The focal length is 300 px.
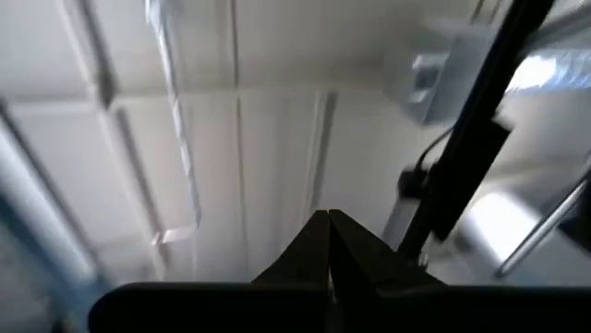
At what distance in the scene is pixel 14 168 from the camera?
2.278 feet

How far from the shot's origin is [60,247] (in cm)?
86.5

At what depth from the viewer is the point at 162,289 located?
34 mm

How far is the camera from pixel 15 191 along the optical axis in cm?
71.8

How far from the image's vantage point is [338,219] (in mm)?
97

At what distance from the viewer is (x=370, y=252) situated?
74 millimetres
